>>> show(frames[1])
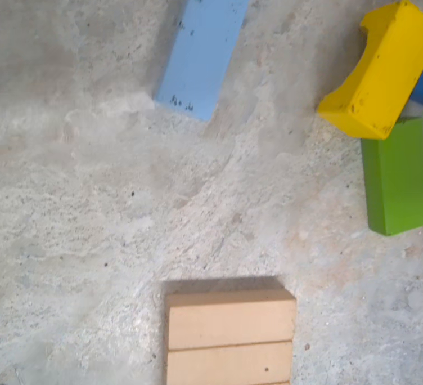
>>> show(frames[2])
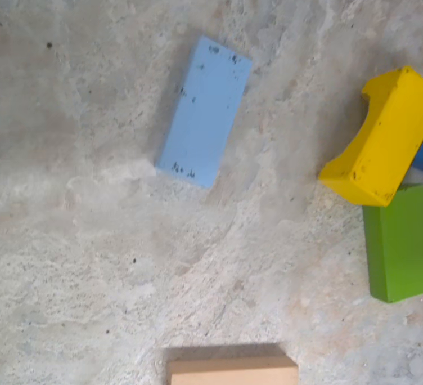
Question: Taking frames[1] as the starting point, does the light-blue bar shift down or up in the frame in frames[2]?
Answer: down

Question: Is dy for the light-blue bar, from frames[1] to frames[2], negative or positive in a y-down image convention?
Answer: positive

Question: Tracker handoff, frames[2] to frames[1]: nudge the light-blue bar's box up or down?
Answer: up

